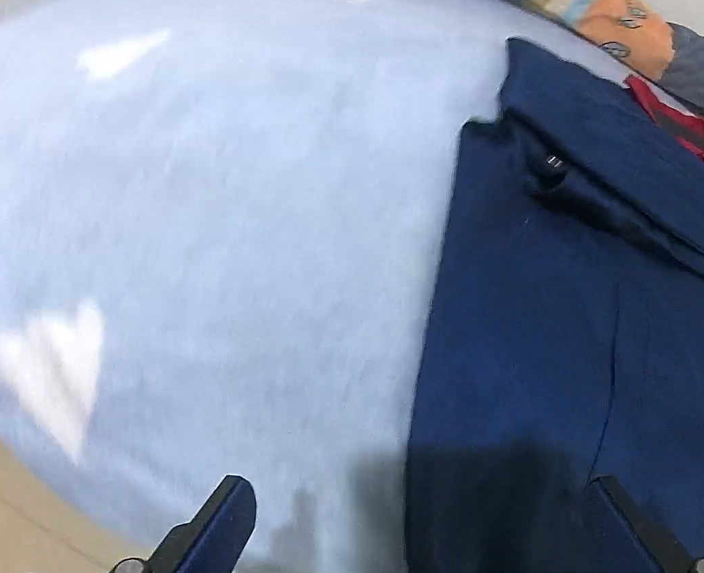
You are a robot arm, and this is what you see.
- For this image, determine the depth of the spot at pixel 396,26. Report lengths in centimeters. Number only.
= 38.4
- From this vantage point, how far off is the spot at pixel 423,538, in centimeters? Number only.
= 13.3
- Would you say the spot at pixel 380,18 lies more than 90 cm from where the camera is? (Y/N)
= N
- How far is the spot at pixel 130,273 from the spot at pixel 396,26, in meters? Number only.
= 0.368
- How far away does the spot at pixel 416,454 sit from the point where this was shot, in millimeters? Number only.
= 145
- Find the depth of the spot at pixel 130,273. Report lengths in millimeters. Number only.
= 169
